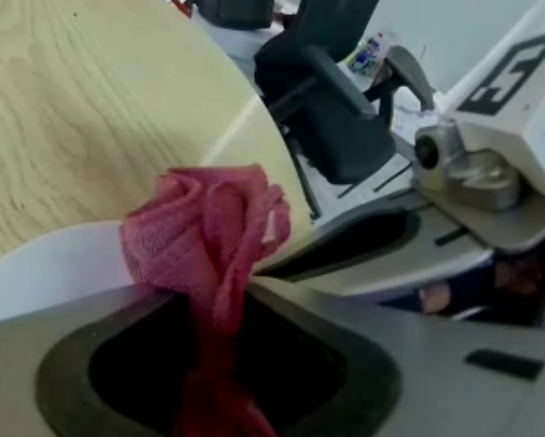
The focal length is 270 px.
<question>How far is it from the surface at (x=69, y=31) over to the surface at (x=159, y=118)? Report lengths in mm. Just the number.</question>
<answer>113</answer>
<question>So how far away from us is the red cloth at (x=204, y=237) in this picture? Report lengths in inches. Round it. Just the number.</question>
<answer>4</answer>
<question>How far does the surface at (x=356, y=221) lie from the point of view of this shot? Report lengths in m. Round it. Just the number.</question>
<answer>0.14</answer>
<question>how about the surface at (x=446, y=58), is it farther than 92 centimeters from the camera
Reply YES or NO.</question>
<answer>YES</answer>
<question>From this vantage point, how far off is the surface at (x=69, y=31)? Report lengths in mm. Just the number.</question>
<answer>141</answer>
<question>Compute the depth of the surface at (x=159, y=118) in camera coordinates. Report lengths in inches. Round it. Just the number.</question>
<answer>7</answer>
